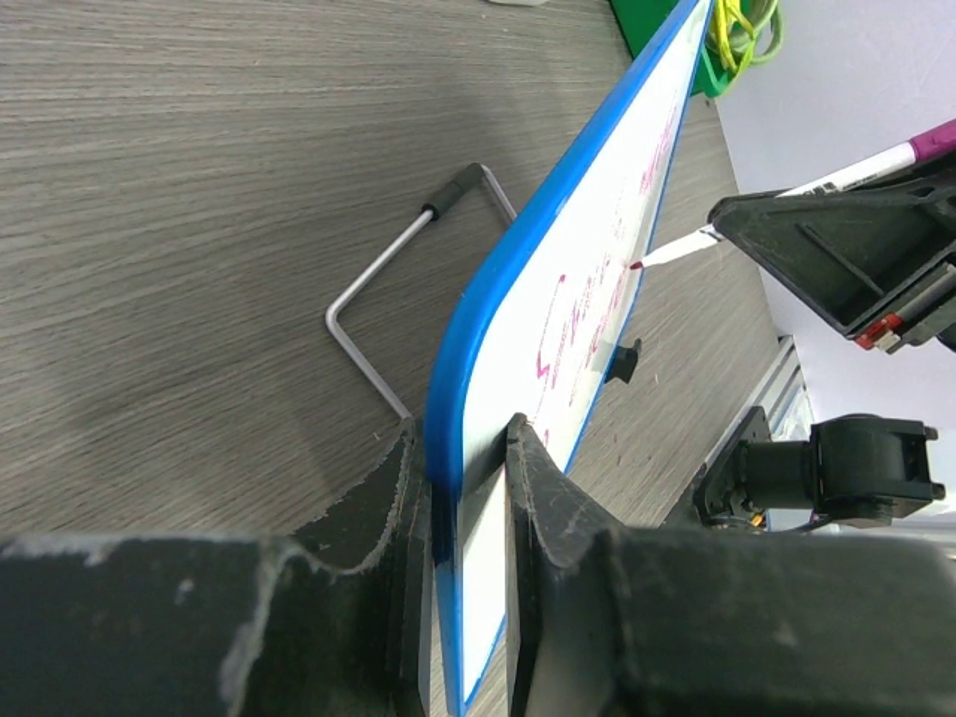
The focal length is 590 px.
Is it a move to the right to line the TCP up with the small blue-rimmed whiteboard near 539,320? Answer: Yep.
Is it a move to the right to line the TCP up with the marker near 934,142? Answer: Yep.
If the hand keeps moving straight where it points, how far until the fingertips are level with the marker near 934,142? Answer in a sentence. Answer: The fingertips would draw level with the marker near 934,142 after a forward move of 151mm.
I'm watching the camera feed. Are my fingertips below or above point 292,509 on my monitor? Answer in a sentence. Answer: The fingertips appear above point 292,509 in the 2D image.
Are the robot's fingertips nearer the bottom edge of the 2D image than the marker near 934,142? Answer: Yep.
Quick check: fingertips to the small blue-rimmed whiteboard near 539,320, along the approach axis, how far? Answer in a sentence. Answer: Measured along the approach axis, the fingertips are short of the small blue-rimmed whiteboard near 539,320 by 15mm.
